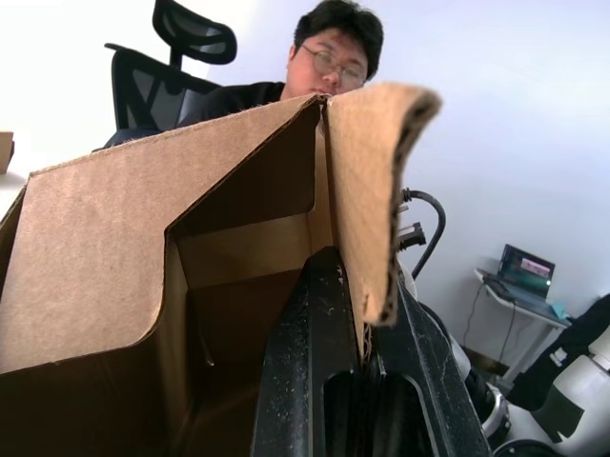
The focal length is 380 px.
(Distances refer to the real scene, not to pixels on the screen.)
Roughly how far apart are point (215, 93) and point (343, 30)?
0.343m

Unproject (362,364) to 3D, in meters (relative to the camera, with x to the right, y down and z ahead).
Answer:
(0.010, 0.023, 0.063)

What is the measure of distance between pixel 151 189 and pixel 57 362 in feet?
0.131

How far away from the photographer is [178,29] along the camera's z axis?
102.7 centimetres

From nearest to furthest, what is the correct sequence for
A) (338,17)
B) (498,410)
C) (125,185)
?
(125,185)
(498,410)
(338,17)

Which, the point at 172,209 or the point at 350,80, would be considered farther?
the point at 350,80

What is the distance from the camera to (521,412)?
0.348 meters

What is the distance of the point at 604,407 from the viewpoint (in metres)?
0.315

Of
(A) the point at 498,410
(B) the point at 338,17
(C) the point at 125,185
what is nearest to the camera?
(C) the point at 125,185

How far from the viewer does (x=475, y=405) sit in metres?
0.328

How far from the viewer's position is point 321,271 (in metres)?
0.077

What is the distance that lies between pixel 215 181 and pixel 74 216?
0.035 m

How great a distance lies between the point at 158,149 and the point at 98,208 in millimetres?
18

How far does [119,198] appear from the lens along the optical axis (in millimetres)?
81

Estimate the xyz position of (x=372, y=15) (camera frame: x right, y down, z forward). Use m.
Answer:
(0.155, -0.489, 0.858)

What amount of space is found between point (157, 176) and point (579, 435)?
1.333 feet

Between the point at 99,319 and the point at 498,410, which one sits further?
the point at 498,410

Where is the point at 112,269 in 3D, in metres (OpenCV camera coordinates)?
(-0.038, 0.008, 0.074)

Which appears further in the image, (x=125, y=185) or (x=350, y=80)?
(x=350, y=80)

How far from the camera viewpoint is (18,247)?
0.084 m

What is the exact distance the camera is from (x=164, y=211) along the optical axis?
0.253ft

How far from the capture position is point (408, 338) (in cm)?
6.4
